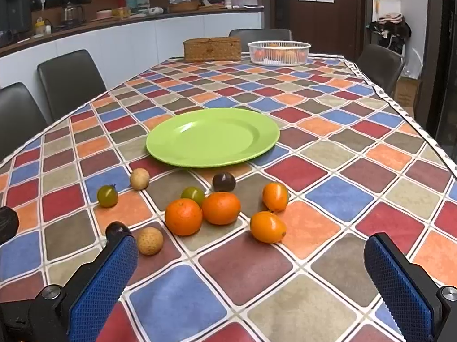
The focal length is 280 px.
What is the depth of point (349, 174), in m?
0.371
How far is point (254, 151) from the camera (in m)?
0.394
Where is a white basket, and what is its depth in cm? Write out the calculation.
Position in the image: (263, 52)
Edge pixels: (249, 53), (307, 54)
Span in the image = sqrt((307 - 249)^2 + (54 - 53)^2) = 58 px
Actual span ≈ 23.3 cm
Distance = focal length * actual span / span in the image = 280 * 23.3 / 58 = 112.5 cm
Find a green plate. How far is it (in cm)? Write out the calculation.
Position in the image: (215, 137)
Edge pixels: (146, 144), (278, 132)
Span in the image = sqrt((278 - 146)^2 + (144 - 132)^2) = 133 px
Actual span ≈ 21.8 cm
Distance = focal length * actual span / span in the image = 280 * 21.8 / 133 = 45.9 cm
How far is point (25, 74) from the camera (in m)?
0.872
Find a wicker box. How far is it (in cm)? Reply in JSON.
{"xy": [203, 48], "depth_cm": 114.9}
